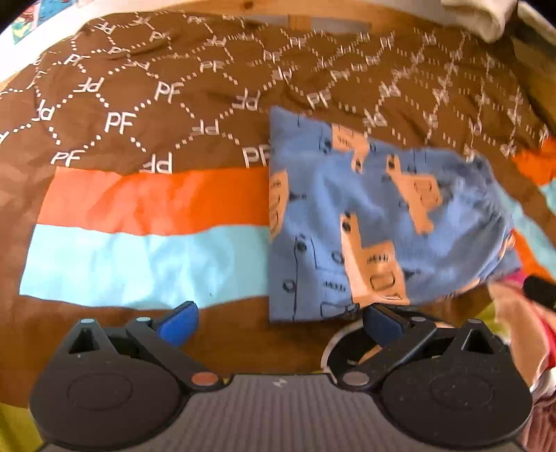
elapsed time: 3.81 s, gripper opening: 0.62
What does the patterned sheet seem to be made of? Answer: It seems to be made of woven fabric.
Distance of the pants seen at x=375, y=223 relative to pixel x=220, y=85, in mm? Answer in a sentence. Answer: As the crow flies, pixel x=220, y=85 to the pants seen at x=375, y=223 is 247 millimeters.
Find the depth of pixel x=341, y=107. Report lengths in mm. Answer in a sentence. Answer: The distance from the camera to pixel x=341, y=107 is 290 millimeters.
How far away does pixel x=235, y=157 sit from the point where this was shot, in mm? Answer in a sentence. Answer: The distance from the camera to pixel x=235, y=157 is 249 millimeters.
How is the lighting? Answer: Bright and fairly even
how far away is pixel x=445, y=142 from the camera in this shot
Report lengths in mm. Answer in a sentence. Answer: Pixel x=445, y=142 sits 280 millimeters from the camera.
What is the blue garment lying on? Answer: A patterned, multicoloured cloth
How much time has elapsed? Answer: The elapsed time is 3.81 s.
